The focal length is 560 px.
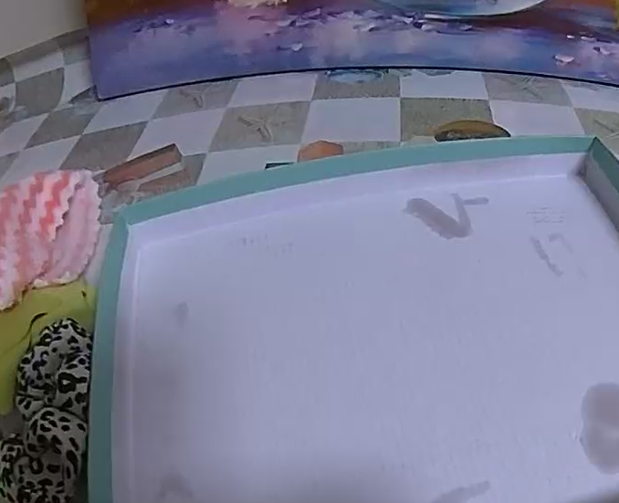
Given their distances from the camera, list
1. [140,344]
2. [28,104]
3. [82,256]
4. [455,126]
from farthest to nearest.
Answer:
[28,104]
[455,126]
[82,256]
[140,344]

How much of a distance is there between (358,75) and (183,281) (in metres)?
0.242

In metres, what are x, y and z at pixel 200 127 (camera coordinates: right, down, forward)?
(-0.086, -0.099, 0.426)

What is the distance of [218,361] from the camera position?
0.871ft

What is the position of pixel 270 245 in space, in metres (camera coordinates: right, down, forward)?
(-0.022, -0.004, 0.317)

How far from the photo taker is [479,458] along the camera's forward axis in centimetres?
21.2

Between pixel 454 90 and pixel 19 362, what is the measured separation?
35.2 cm

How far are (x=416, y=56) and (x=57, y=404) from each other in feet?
1.218

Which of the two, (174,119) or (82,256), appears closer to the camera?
(82,256)

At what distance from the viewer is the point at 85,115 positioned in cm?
48.6

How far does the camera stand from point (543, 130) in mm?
378

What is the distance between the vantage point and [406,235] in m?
0.309

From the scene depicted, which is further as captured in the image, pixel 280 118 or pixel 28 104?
pixel 28 104

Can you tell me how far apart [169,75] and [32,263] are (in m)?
0.243

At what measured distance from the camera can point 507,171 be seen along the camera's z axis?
0.334 meters

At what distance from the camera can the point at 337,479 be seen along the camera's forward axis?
215 mm

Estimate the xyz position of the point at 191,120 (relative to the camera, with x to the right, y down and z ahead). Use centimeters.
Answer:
(-9.6, -10.7, 43.6)

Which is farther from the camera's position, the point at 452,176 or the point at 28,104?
the point at 28,104

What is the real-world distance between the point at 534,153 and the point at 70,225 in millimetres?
297

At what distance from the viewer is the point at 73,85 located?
0.531 meters

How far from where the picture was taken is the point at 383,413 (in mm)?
234

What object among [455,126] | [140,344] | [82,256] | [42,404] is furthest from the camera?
[455,126]

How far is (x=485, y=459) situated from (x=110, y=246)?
22.0 cm
